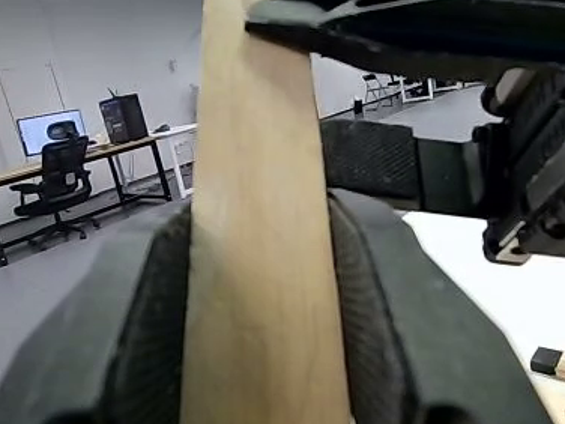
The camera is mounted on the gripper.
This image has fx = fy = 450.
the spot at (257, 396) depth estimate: 3.0 in
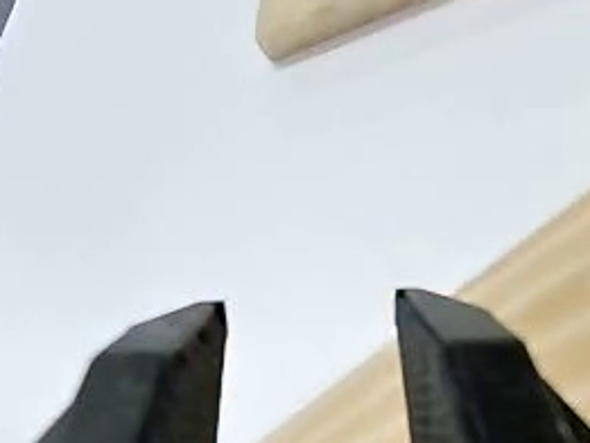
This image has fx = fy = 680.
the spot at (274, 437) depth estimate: 8.0 in
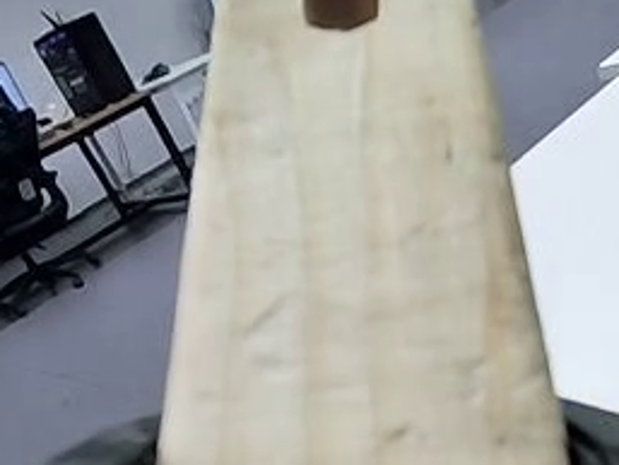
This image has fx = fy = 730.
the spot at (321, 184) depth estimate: 3.7 in
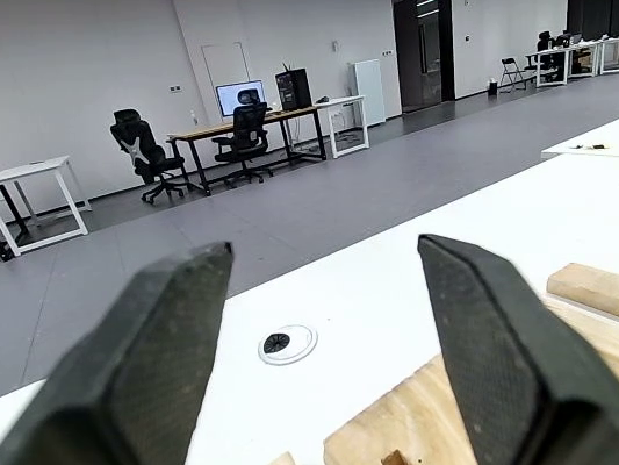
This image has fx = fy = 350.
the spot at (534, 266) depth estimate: 15.8 in
